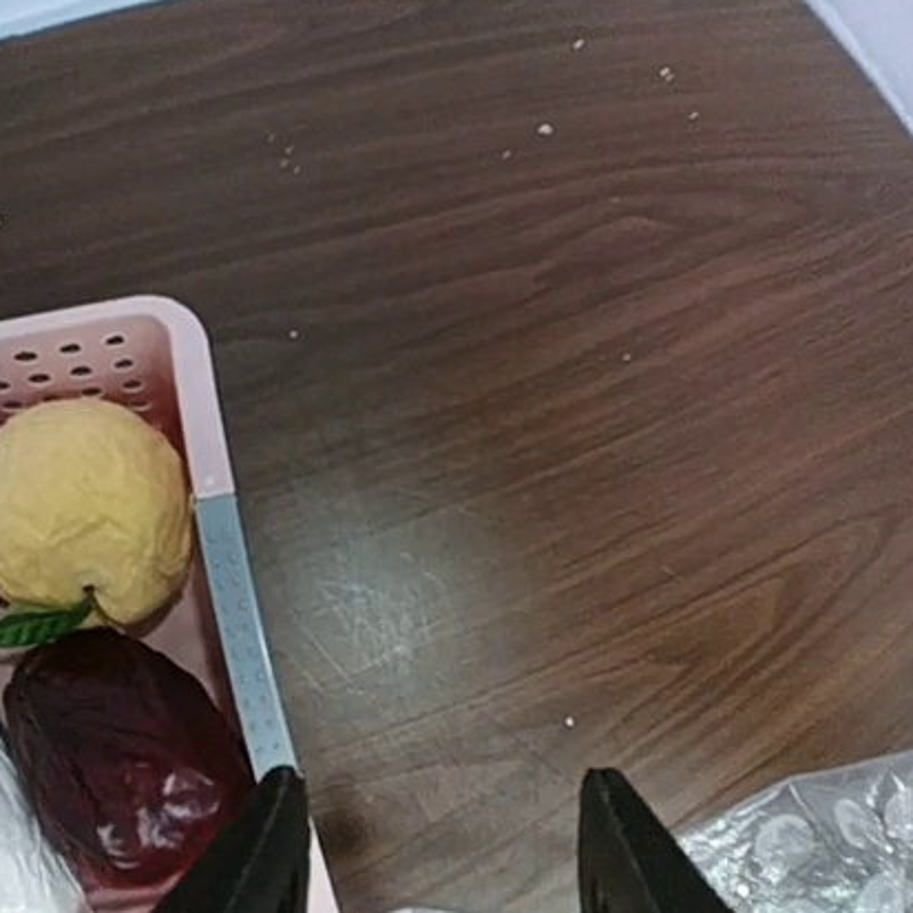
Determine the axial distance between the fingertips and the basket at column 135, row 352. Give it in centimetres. 14.3 cm.
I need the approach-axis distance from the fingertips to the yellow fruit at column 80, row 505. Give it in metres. 0.102 m.
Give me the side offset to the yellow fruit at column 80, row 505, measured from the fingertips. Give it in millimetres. 103 mm to the left.
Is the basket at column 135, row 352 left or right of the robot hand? Left.
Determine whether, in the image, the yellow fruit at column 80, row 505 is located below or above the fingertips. Above.
